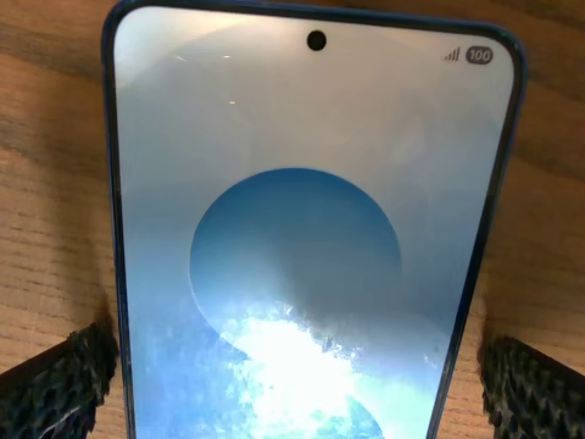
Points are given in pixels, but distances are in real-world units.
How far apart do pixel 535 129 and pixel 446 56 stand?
0.03 m

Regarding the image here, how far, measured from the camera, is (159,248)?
86 mm

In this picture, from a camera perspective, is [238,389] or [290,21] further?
[238,389]

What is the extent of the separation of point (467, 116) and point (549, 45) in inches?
0.78

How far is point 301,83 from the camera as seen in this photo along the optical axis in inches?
2.99

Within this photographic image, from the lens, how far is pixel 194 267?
0.09 meters

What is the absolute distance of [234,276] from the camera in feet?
0.28

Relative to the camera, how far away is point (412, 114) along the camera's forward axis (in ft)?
0.26

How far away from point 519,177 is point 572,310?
0.04 metres

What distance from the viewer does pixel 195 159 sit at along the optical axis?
80 mm

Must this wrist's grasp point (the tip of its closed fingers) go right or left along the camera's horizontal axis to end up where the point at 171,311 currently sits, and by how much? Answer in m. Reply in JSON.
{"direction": "left", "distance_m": 0.028}

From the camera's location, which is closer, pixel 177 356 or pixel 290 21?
pixel 290 21

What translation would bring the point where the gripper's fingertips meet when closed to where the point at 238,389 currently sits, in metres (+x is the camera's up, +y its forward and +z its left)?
(-0.008, 0.001, 0.013)

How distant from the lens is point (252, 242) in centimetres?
8.5

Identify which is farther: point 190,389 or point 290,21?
point 190,389

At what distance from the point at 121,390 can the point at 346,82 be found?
92 millimetres

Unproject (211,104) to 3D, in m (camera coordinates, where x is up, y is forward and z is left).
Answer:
(0.022, 0.077, 0.016)

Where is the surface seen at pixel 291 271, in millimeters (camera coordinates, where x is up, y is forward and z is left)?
(-11, 87, 0)

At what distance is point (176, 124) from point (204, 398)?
0.07 m

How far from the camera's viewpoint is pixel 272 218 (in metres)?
0.08

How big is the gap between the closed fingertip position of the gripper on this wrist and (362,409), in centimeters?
2.2

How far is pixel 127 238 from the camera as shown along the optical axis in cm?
8.6

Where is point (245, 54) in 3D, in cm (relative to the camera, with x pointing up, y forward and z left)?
(3.1, 7.4, 0.9)
